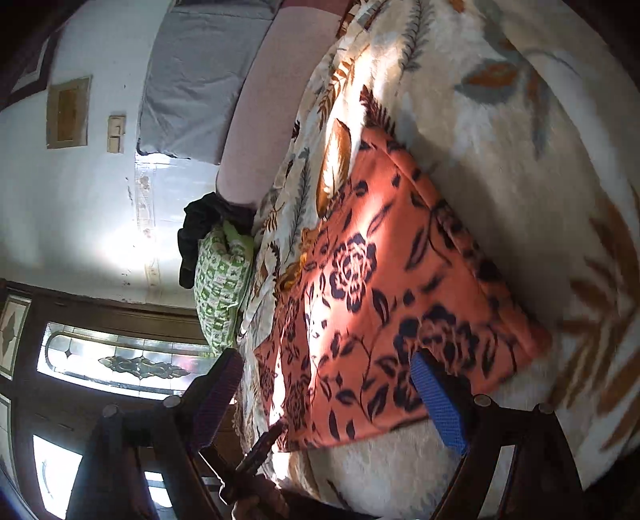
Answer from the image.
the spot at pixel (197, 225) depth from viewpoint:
30 inches
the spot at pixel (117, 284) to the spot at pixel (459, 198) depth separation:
41 inches
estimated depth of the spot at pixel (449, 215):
5 inches
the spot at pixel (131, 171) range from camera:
29 inches
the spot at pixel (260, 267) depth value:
29 inches
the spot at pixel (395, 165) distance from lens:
7 inches
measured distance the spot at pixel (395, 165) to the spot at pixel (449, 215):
3 inches
